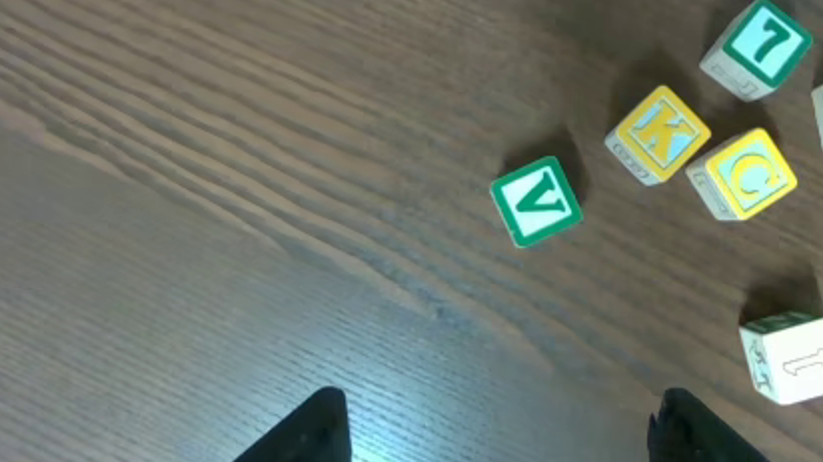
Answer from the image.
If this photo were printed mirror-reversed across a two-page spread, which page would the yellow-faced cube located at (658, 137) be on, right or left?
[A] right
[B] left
[B]
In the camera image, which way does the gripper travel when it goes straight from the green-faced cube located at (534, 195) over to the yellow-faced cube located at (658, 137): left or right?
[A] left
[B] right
[B]
